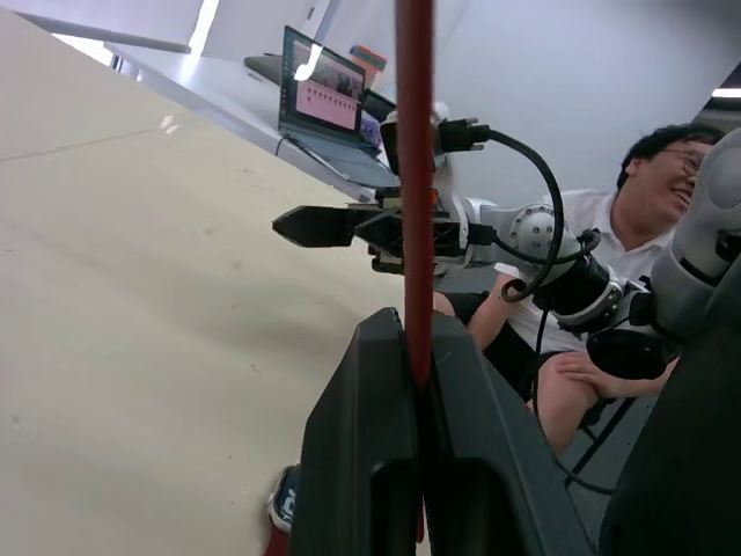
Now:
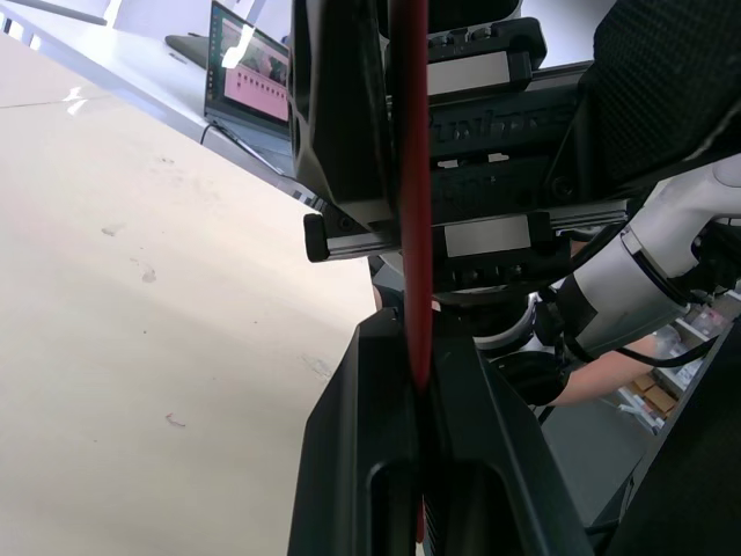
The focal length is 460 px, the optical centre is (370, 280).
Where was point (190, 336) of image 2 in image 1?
[268, 312]
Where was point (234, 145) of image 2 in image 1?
[305, 155]
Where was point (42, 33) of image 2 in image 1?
[144, 67]
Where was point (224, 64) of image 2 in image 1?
[295, 79]
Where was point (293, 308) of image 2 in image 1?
[353, 294]
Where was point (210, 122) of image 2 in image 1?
[283, 135]
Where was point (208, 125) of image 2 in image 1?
[282, 138]
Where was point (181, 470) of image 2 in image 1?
[261, 406]
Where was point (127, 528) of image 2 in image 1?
[225, 438]
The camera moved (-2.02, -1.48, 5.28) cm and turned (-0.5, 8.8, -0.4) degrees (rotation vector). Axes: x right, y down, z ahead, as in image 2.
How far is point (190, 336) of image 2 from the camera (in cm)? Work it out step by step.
Match in image 1: (268, 312)
Lens distortion: small
With the camera's turn undone = (268, 312) rotated by (0.5, -8.8, 0.4) degrees = (190, 308)
Parallax in y = 308 − 336 = -28 px
Pixels from centre = 308 − 280 = 28 px
Depth = (focal length × move down − pixels from centre × move ahead) ÷ parallax = (460 × (-1.48) − 28 × 5.28) ÷ (-28) = (-680.8 − 147.84) ÷ (-28) = -828.64 ÷ (-28) = 29.6 cm
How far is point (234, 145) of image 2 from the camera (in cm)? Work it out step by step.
Match in image 1: (305, 155)
Lens distortion: small
With the camera's turn undone = (305, 155) rotated by (0.5, -8.8, 0.4) degrees = (231, 146)
Parallax in x = 231 − 234 = -3 px, too small to triangulate
Depth ≈ 89.4 cm
